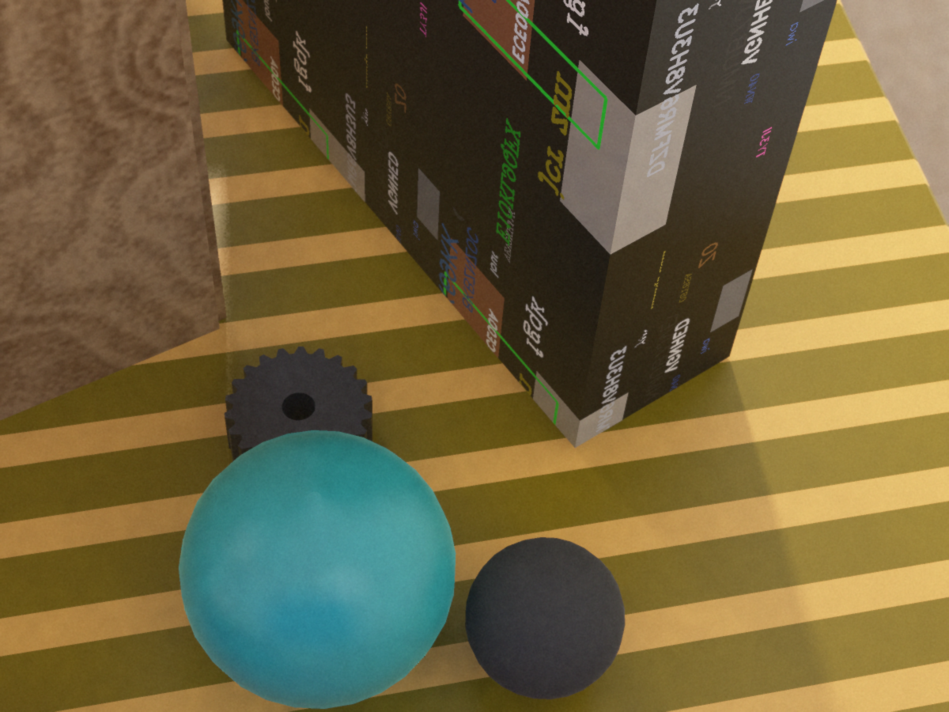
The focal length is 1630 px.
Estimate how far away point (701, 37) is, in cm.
34.3
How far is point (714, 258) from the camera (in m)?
0.424
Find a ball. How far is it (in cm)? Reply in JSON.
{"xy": [545, 618], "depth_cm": 38.6}
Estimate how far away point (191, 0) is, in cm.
55.6
